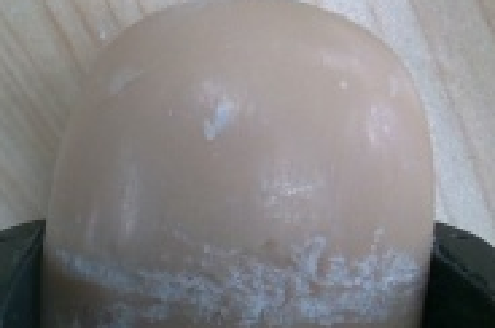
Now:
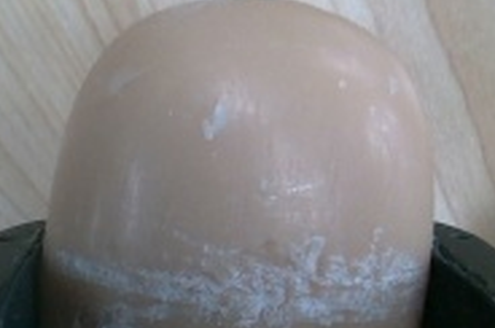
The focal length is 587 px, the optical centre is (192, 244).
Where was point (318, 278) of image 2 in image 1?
moved
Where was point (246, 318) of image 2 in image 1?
moved
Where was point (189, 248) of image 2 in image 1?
moved
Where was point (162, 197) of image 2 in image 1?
moved
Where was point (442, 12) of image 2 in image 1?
out of view
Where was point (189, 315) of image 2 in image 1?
moved
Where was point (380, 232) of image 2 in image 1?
moved
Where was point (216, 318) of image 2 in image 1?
moved
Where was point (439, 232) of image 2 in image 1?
on the gripper
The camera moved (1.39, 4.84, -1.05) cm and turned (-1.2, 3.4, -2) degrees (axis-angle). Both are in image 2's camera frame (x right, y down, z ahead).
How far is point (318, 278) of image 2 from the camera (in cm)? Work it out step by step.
Match in image 1: it moved, so can't triangulate
Estimated depth ~ 6.9 cm
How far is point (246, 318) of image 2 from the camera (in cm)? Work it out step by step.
Match in image 1: it moved, so can't triangulate
Estimated depth ~ 6.8 cm
